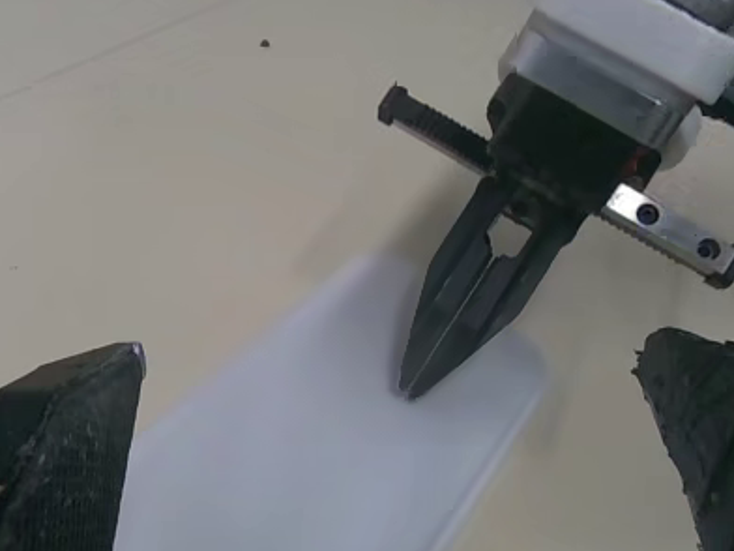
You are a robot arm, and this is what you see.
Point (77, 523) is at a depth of 7.4 centimeters.
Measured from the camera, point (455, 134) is 27.7 centimeters away.
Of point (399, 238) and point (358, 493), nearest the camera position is point (358, 493).
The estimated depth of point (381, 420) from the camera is 25.7 centimeters.
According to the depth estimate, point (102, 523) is 8.3 centimeters from the camera.
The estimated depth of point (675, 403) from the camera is 9.4 centimeters.
